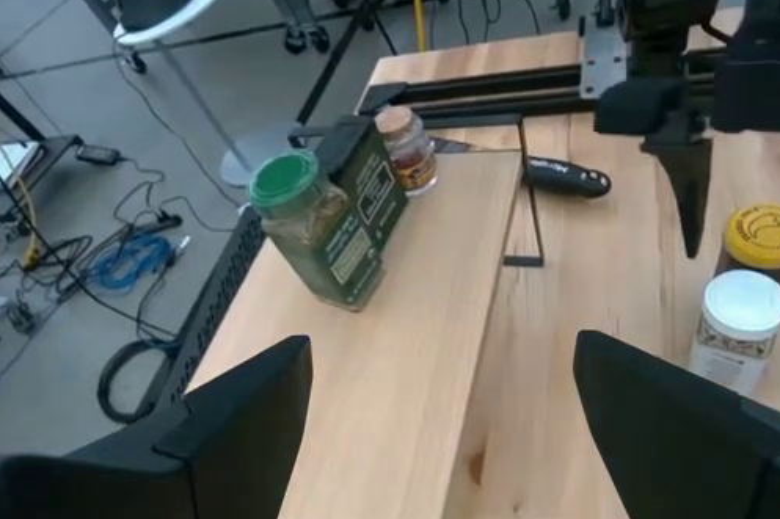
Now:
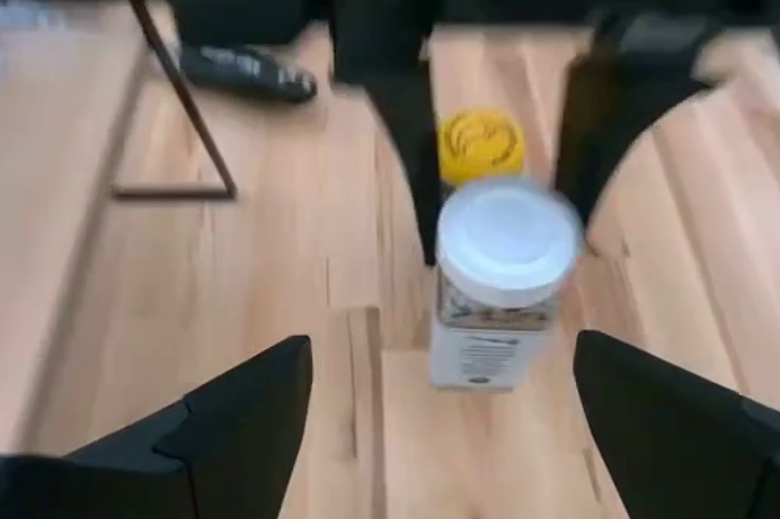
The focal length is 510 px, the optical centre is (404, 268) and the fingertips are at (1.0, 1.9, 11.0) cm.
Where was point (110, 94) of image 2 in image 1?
[506, 190]
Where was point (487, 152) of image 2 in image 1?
[775, 238]
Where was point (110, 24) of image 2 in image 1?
[503, 144]
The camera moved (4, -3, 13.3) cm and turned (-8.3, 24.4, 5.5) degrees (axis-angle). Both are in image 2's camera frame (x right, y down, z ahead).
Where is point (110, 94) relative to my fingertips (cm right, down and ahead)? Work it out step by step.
Match in image 1: (506, 190)
Lens distortion: small
Without the rotation = (506, 190) rotated by (8.3, -24.4, -5.5) degrees = (273, 111)
Parallax in x = 273 - 110 = 163 px
Pixels from centre = 273 - 404 = -131 px
Depth = (focal length * move right - pixels from centre * move ahead) / parallax = (510 * 4 - (-131) * 13.3) / 163 = (2040 - (-1742.3)) / 163 = 3782.3 / 163 = 23.2 cm
Right of the camera ~ -13.5 cm
Down from the camera ~ -8.0 cm
Offset = (right, down, depth) - fingertips = (-13.5, -8.0, 23.2) - (1.0, 1.9, 11.0) = (-14.5, -9.9, 12.2) cm
Between the fingers? no
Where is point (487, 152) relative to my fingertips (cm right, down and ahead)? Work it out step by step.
Match in image 1: (775, 238)
Lens distortion: small, but the point shifts too little to triangulate reliably
Depth by eye ~ 26.1 cm
Right of the camera = (x - centre x) * depth / focal length = (487 - 404) * 26.1 / 510 = 4.2 cm
Down from the camera = (y - centre y) * depth / focal length = (152 - 268) * 26.1 / 510 = -5.9 cm
Offset = (right, down, depth) - fingertips = (4.2, -5.9, 26.1) - (1.0, 1.9, 11.0) = (3.2, -7.8, 15.1) cm
Between the fingers? no
